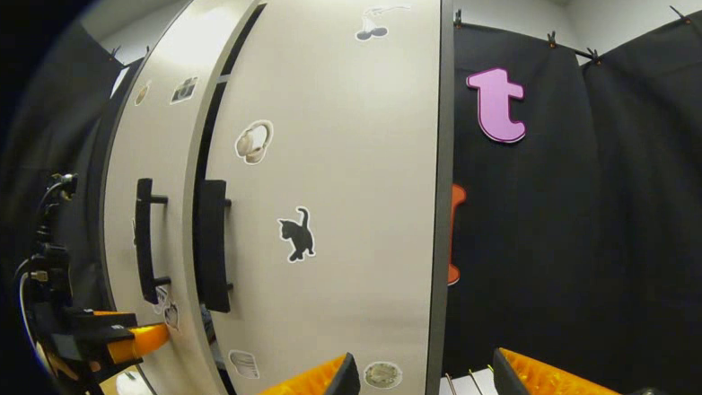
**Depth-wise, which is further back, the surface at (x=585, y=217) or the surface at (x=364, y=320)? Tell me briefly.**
Probably the surface at (x=585, y=217).

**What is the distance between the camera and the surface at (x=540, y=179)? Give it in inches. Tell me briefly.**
It's 39.1 inches away.

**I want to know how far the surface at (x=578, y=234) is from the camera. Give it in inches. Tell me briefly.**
It's about 35.9 inches away.

